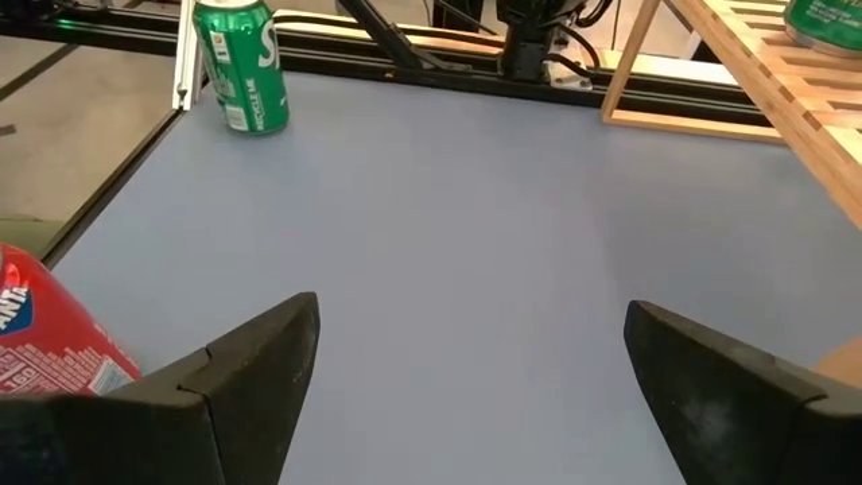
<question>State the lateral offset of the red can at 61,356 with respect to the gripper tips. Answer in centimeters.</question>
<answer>About 17.9cm left, I think.</answer>
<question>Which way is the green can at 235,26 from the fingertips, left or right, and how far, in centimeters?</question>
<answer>I'd say 17.6cm left.</answer>
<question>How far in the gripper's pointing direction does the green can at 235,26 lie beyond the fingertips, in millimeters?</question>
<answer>Close to 300mm.</answer>
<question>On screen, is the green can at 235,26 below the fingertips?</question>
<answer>No.</answer>
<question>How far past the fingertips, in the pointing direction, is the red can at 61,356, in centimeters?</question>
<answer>It's 6.8cm.</answer>
